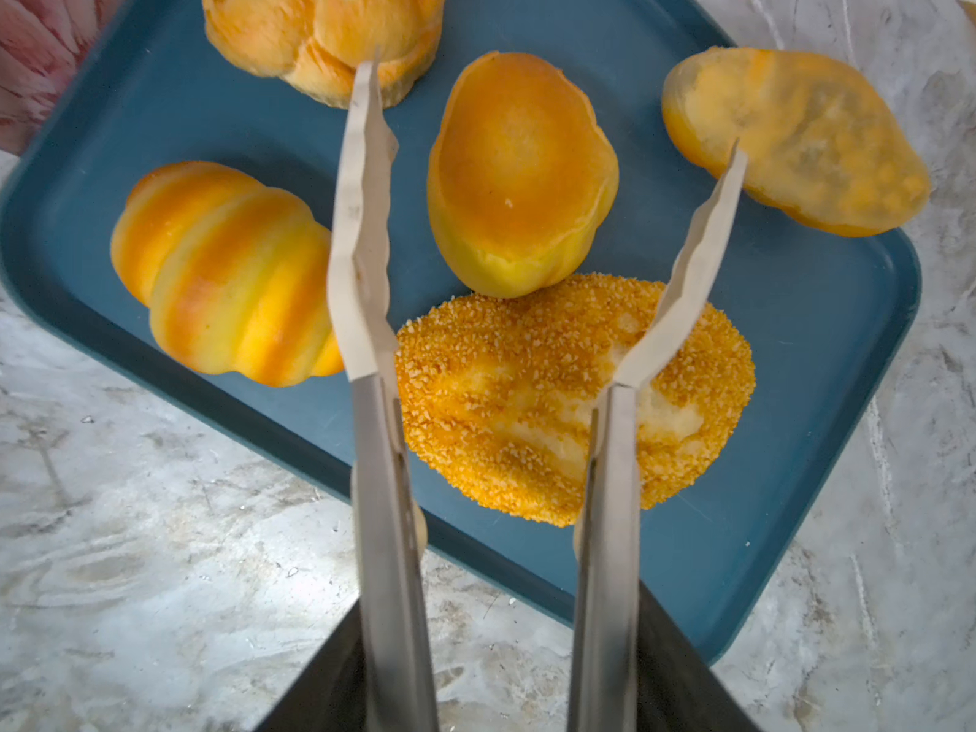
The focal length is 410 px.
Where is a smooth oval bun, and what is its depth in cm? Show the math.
Position in the image: (518, 172)
Endpoints: (482, 294), (559, 69)
Span in the image = sqrt((559 - 482)^2 + (294 - 69)^2) = 238 px
True span: about 8.8 cm
Depth = focal length * true span / span in the image = 410 * 8.8 / 238 = 15.2 cm
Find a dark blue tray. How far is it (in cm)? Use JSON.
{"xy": [116, 96], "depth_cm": 15.9}
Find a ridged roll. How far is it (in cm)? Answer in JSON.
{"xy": [225, 273], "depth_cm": 13.0}
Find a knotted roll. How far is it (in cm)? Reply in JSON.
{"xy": [320, 38], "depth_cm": 13.9}
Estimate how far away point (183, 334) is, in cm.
13.4
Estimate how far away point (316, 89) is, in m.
0.149
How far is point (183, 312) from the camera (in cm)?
13.0
